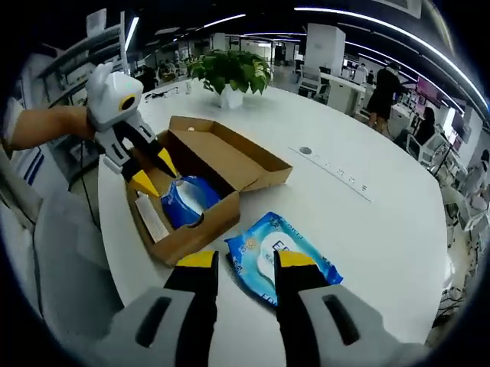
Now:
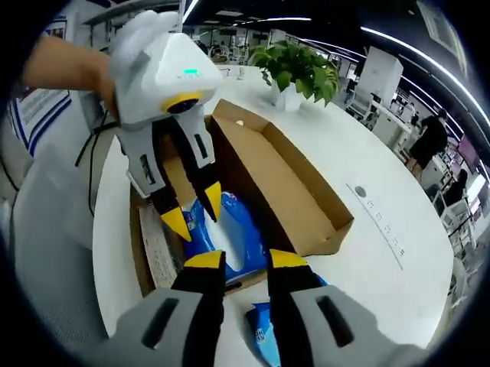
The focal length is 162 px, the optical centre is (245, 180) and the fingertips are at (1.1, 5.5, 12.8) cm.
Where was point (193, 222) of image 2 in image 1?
[171, 198]
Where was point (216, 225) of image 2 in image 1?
[186, 193]
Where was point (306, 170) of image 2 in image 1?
[248, 146]
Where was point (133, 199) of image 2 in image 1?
[128, 194]
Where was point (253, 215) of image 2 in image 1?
[209, 183]
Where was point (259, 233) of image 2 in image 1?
[216, 192]
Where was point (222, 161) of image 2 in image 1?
[183, 158]
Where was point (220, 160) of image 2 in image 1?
[182, 157]
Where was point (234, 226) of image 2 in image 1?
[199, 192]
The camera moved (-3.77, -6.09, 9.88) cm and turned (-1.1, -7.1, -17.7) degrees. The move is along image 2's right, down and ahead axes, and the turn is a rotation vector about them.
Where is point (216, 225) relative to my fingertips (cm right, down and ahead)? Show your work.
Match in image 1: (186, 193)
Lens distortion: small
Without the rotation = (186, 193) rotated by (1.1, 7.1, 17.7) degrees = (207, 175)
Disparity in y = 175 - 225 = -50 px
Pixels from centre = 175 - 180 = -5 px
Depth = (focal length * move down - pixels from centre * move ahead) / disparity = (162 * (-6.09) - (-5) * 9.88) / (-50) = (-986.58 - (-49.4)) / (-50) = -937.18 / (-50) = 18.7 cm
Right of the camera ~ -3.5 cm
Down from the camera ~ 5.4 cm
From the fingertips = (right, down, depth) - fingertips = (-3.5, 5.4, 18.7) - (1.1, 5.5, 12.8) = (-4.6, -0.1, 5.9) cm
Would closing now pinch that exact spot? no
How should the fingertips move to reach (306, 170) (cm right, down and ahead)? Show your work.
Match in image 1: (248, 146)
Lens distortion: too large to triangulate
Depth ~ 30.5 cm
Right of the camera ~ 12.2 cm
Down from the camera ~ -2.1 cm
From the fingertips = (right, down, depth) - fingertips = (12.2, -2.1, 30.5) - (1.1, 5.5, 12.8) = (11.1, -7.6, 17.7) cm
Would closing now pinch that exact spot? no
